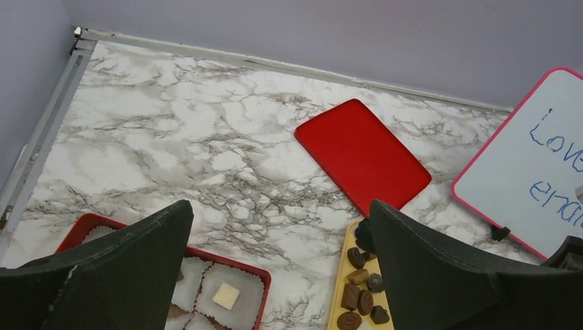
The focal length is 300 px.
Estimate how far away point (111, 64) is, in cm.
55.5
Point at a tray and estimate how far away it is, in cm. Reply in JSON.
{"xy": [345, 267], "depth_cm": 47.8}
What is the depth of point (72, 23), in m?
0.587
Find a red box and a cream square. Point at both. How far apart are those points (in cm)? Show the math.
Red box: pixel (90, 220), depth: about 37.1 cm
Cream square: pixel (227, 293), depth: about 39.5 cm
Offset in the image plane: about 19.6 cm
Depth offset = 39.5 - 37.1 = 2.4 cm
Straight-line distance = sqrt(offset in the image plane^2 + depth offset^2) = sqrt(19.6^2 + 2.4^2) = 19.7 cm
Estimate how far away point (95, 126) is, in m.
0.485
